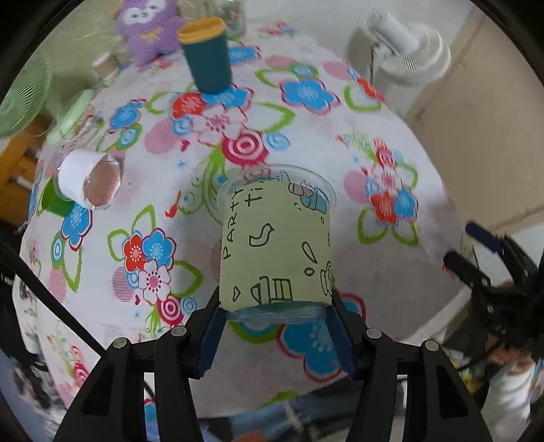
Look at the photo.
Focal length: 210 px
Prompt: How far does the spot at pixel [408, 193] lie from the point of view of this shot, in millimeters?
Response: Relative to the camera, the spot at pixel [408, 193] sits at a depth of 202 millimeters.

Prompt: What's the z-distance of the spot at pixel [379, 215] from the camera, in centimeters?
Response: The spot at pixel [379, 215] lies at roughly 19.6 centimeters from the camera.

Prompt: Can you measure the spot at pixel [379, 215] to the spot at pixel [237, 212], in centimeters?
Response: In the real scene, the spot at pixel [379, 215] and the spot at pixel [237, 212] are separated by 15.7 centimeters, point to point.

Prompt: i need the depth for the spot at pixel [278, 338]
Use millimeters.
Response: Relative to the camera, the spot at pixel [278, 338] sits at a depth of 170 millimeters.

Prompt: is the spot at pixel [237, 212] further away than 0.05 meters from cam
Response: Yes

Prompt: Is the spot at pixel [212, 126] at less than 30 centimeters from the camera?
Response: Yes

